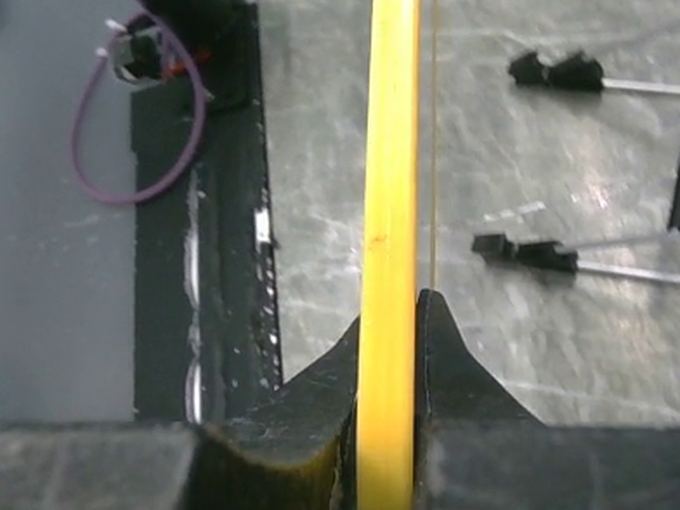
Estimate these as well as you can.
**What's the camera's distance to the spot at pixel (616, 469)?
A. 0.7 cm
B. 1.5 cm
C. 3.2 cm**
C.

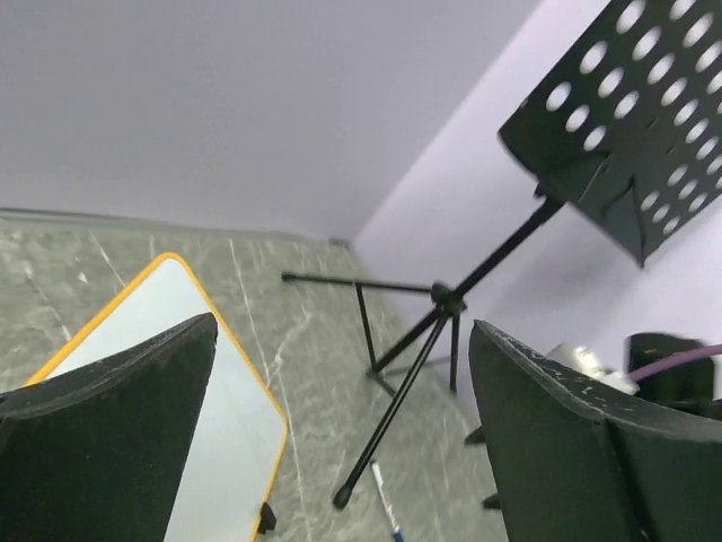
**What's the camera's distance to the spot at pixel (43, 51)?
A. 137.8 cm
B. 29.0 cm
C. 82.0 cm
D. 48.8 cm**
D.

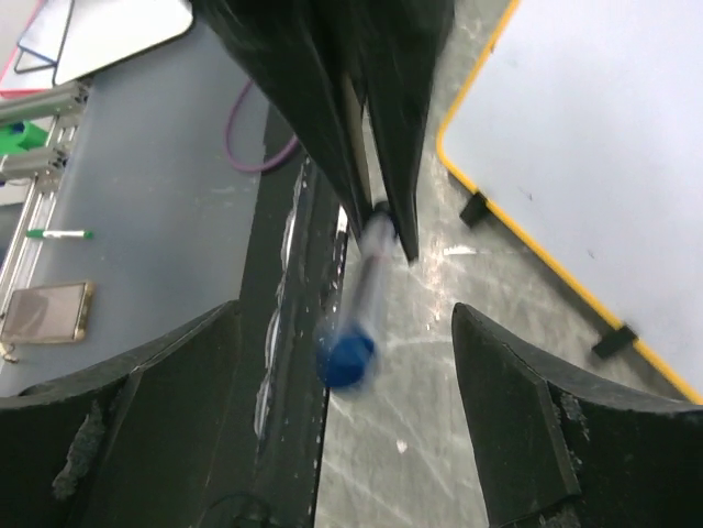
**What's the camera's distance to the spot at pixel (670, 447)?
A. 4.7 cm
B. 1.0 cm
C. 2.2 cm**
A.

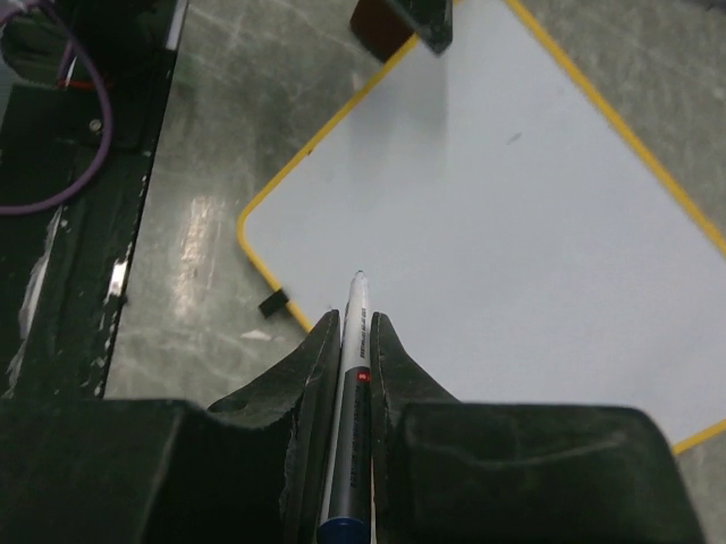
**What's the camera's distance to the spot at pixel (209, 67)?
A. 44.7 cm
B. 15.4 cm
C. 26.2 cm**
A.

